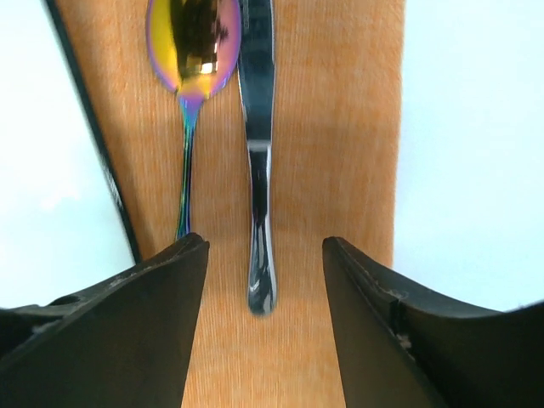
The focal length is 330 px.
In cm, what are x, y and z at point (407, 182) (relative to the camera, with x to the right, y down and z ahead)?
(7.9, -1.1, 19.1)

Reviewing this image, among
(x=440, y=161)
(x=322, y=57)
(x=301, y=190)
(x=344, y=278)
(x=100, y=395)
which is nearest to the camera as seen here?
(x=100, y=395)

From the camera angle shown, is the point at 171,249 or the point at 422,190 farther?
the point at 422,190

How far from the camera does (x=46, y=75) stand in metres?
0.122

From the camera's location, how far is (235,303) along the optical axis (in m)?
0.182

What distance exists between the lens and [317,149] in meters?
0.156

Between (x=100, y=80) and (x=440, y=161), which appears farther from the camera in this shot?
(x=440, y=161)

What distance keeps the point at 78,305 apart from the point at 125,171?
83 millimetres

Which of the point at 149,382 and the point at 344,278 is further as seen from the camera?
the point at 344,278

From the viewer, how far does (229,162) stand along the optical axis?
5.98 inches

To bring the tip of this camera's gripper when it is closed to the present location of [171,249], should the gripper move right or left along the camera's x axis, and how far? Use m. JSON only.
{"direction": "left", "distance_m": 0.033}

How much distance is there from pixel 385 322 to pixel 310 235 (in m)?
0.100

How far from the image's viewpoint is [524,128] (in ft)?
0.649

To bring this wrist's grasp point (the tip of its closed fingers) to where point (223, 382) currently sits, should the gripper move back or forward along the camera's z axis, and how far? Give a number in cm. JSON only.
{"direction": "forward", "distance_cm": 5.3}

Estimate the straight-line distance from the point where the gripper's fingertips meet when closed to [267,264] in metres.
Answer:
0.028

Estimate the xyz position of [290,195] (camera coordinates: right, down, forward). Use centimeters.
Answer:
(1.0, -0.3, 16.4)

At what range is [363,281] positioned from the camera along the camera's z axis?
0.298ft

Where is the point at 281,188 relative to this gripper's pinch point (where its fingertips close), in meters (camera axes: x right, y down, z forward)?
(0.008, -0.025, 0.013)

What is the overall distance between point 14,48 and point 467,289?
28.7cm

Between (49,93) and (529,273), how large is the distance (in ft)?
1.055

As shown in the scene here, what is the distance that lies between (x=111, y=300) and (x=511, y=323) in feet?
0.241

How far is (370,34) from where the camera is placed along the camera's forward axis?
13.4 cm

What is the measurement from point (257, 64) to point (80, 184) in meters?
0.089

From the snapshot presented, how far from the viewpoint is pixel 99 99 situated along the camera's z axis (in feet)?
0.424

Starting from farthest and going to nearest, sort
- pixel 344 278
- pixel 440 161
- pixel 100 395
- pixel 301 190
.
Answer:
pixel 440 161 → pixel 301 190 → pixel 344 278 → pixel 100 395

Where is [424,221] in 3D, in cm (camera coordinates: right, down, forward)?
(9.6, 1.2, 20.5)

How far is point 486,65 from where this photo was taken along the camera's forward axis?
0.176m
